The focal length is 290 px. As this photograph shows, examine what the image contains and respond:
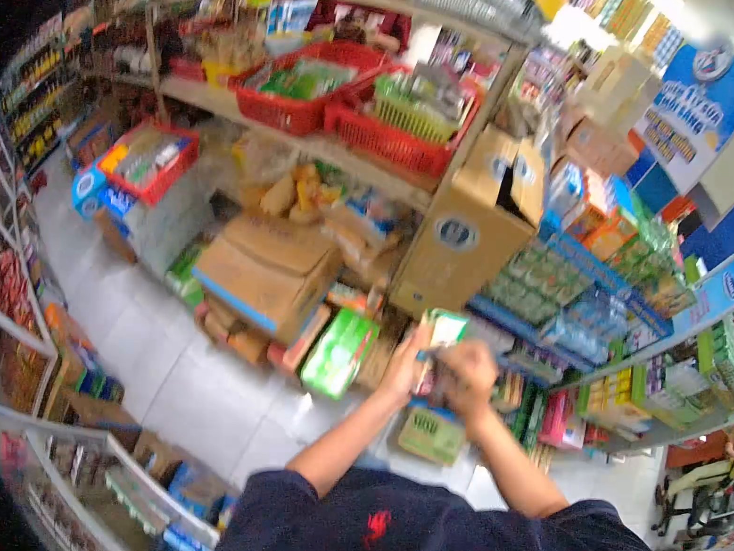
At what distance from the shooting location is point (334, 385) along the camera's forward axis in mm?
846

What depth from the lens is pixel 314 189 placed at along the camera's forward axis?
3.160 ft

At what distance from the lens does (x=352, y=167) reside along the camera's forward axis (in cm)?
60.5

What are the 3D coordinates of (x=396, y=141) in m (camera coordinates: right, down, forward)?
(0.061, -0.304, 0.607)

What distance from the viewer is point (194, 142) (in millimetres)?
829

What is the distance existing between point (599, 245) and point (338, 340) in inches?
28.89

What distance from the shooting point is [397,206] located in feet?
2.614

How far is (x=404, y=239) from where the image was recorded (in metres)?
0.823

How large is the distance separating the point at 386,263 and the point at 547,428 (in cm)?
94.0

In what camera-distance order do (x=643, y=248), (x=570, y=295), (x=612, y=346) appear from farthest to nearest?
(x=612, y=346) > (x=570, y=295) > (x=643, y=248)

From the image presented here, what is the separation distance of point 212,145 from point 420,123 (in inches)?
31.11

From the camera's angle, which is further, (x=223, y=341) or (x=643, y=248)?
(x=223, y=341)

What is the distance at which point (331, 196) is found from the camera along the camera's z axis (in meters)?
0.949

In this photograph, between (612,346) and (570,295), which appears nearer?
(570,295)

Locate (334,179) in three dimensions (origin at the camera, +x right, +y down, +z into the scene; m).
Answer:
(-0.119, -0.338, 0.984)

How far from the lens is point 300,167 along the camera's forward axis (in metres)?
0.991

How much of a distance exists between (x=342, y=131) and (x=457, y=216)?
35.0 centimetres

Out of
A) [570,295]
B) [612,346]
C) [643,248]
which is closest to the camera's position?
[643,248]

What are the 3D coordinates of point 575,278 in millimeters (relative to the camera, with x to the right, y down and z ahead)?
(423, 5, 481)

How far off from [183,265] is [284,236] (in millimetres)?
578

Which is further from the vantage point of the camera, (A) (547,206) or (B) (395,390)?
(A) (547,206)

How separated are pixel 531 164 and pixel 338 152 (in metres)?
0.432

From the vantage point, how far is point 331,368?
0.859 meters
